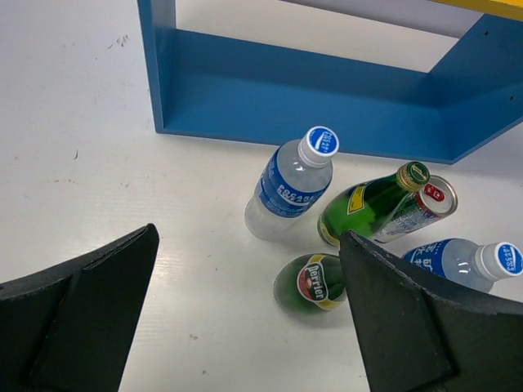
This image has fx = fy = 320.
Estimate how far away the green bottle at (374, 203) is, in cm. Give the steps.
Real size ≈ 5.2 cm
Edge pixels: (360, 184), (388, 221)
Size in pixels = √((388 − 360)² + (221 − 184)²) = 46 px
Distance = focal length × real size ÷ size in pixels = 320 × 5.2 ÷ 46 = 36.2 cm
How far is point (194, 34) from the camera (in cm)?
53.7
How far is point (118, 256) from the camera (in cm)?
11.2
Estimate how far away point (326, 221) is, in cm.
42.4
